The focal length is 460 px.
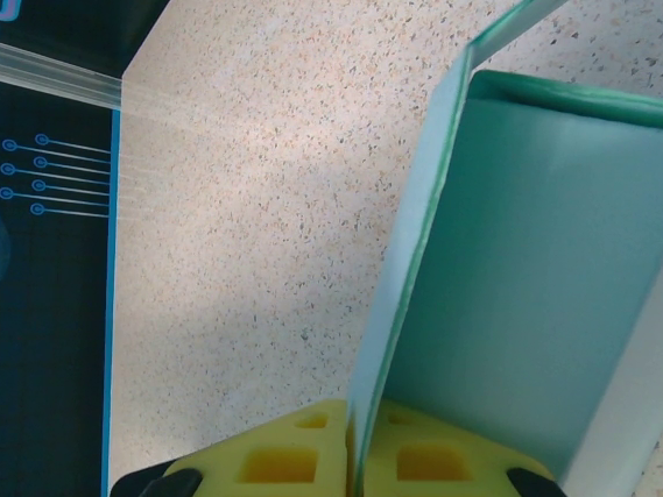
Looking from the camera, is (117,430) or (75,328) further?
(75,328)

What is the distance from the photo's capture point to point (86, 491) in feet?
2.153

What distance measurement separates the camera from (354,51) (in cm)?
27.9

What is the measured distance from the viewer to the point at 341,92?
0.285 m

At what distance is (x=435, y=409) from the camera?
0.303 ft

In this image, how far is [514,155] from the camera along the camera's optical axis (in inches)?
3.64

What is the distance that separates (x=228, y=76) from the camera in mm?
415

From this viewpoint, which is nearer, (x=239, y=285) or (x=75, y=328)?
(x=239, y=285)

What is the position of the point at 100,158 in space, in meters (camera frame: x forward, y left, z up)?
(0.757, 0.379, 0.147)

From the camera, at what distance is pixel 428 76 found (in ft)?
0.759

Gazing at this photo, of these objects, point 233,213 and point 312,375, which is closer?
point 312,375

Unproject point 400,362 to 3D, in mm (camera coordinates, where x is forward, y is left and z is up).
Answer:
(94, -14, -24)

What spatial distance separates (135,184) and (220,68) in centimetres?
25.3

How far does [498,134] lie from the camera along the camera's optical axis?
93 mm

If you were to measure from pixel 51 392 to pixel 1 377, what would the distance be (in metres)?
0.065

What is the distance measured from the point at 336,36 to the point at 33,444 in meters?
0.667

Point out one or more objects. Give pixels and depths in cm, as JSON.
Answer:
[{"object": "box", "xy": [531, 270], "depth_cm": 9.1}]

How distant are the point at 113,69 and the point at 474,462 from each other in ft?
2.729
